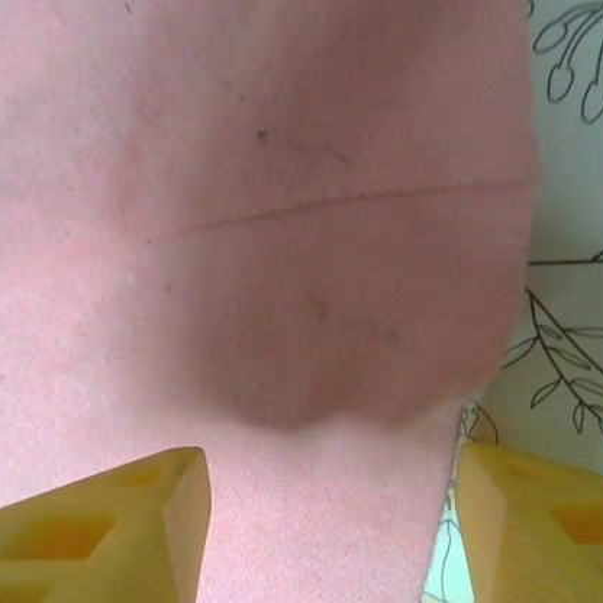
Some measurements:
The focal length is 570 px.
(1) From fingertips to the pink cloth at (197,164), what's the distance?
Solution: I'd put it at 6 centimeters.
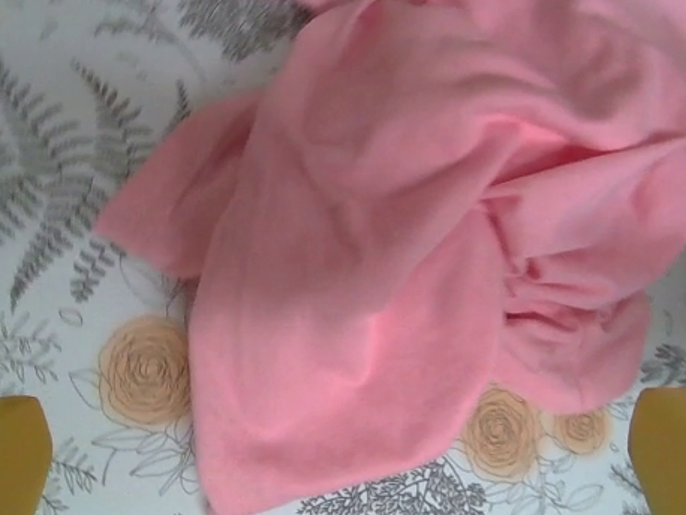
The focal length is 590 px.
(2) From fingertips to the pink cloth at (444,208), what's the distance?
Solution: I'd put it at 12 centimeters.
